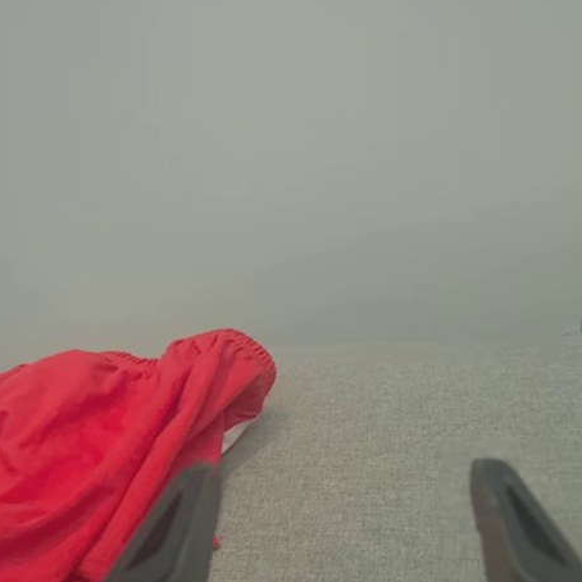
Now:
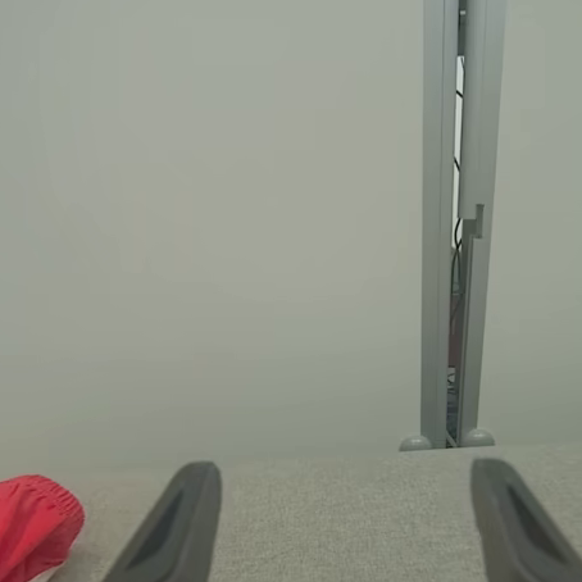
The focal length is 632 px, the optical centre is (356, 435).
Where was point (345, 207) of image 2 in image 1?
[519, 70]
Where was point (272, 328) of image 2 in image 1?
[429, 210]
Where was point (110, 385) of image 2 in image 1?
[262, 270]
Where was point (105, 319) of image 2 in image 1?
[260, 200]
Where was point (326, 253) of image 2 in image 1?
[494, 124]
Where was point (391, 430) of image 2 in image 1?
[548, 324]
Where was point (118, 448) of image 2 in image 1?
[267, 335]
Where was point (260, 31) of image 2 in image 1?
out of view
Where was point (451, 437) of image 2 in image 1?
out of view
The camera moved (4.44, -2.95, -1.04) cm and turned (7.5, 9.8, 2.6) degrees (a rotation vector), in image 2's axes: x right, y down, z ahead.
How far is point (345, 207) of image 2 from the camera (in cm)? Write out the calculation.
Match in image 1: (519, 70)
Lens distortion: too large to triangulate
Depth by eye ≈ 63.0 cm
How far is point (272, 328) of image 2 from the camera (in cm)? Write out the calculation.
Match in image 1: (429, 210)
Lens distortion: small
With the camera's turn undone = (429, 210) rotated by (-7.5, -9.8, -2.6) degrees = (312, 300)
Shift in x = 312 - 272 = 40 px
Pixels from centre = 312 - 356 = -44 px
Depth = (focal length · move right - pixels from centre · move ahead) / shift = (632 · 4.44 - (-44) · (-1.04)) / 40 = (2806.08 - 45.76) / 40 = 2760.32 / 40 = 69.0 cm
